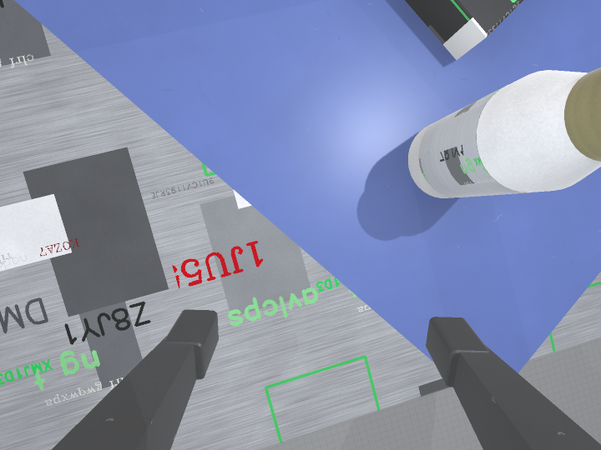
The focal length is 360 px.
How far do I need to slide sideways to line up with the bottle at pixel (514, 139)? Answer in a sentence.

The arm's lateral step to align the jaws with the bottle at pixel (514, 139) is 7.0 cm right.

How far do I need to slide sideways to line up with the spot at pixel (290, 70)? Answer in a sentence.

The arm's lateral step to align the jaws with the spot at pixel (290, 70) is 1.5 cm left.

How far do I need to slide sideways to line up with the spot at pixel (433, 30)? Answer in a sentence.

The arm's lateral step to align the jaws with the spot at pixel (433, 30) is 7.0 cm right.

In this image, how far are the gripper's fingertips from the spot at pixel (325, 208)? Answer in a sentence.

The gap between the jaw tips and the spot at pixel (325, 208) is about 10.9 cm.

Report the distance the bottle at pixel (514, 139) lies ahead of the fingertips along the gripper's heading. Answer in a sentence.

Depth-wise, along the approach, the bottle at pixel (514, 139) lies in front of the fingers by 3.7 cm.

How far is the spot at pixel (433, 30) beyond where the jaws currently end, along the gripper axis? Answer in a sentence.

Depth-wise, along the approach, the spot at pixel (433, 30) lies in front of the fingers by 14.0 cm.

